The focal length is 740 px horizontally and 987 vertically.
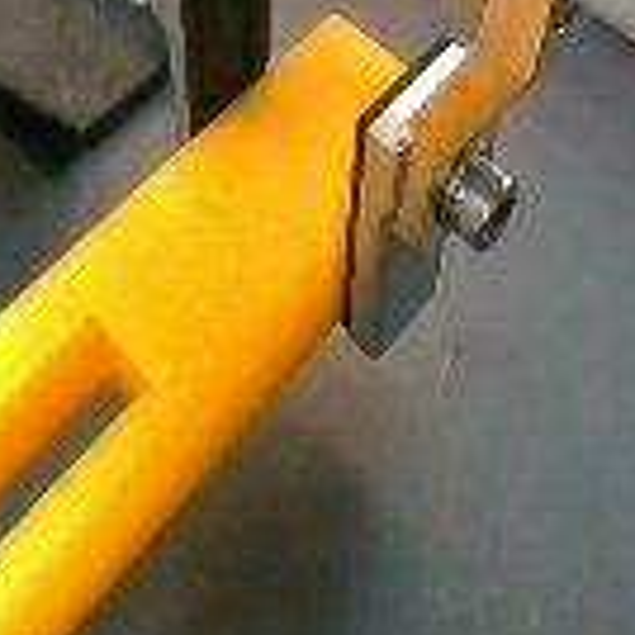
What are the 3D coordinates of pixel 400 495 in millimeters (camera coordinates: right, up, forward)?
(19, -32, 175)

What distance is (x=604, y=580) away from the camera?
167 mm

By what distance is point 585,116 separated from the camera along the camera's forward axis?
0.24 m

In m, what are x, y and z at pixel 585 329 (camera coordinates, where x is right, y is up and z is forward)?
(0.071, -0.003, 0.202)

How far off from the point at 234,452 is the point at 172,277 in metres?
0.05

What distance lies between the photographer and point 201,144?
15.2cm

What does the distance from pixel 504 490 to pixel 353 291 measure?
6.2 centimetres

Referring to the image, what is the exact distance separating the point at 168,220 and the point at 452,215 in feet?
0.18

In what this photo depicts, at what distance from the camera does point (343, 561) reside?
0.545 feet

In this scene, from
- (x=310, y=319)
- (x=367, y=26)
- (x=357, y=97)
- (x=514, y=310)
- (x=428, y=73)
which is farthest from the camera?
(x=367, y=26)

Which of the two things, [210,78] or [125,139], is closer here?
[210,78]

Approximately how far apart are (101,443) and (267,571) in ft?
0.18

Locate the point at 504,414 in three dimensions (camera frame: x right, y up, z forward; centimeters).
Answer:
(4.6, -1.8, 18.7)

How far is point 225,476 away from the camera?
0.575 feet

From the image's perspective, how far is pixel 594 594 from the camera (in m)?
0.17

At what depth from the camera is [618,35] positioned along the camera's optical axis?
266mm

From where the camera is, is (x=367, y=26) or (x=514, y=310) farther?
(x=367, y=26)

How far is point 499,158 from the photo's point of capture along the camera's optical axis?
23.3 cm

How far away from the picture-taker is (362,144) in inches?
4.80

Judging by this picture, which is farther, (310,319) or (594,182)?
(594,182)

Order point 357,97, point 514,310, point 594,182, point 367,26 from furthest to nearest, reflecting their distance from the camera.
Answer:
point 367,26 → point 594,182 → point 514,310 → point 357,97

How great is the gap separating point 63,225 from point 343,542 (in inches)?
4.29

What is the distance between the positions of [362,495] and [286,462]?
19 millimetres
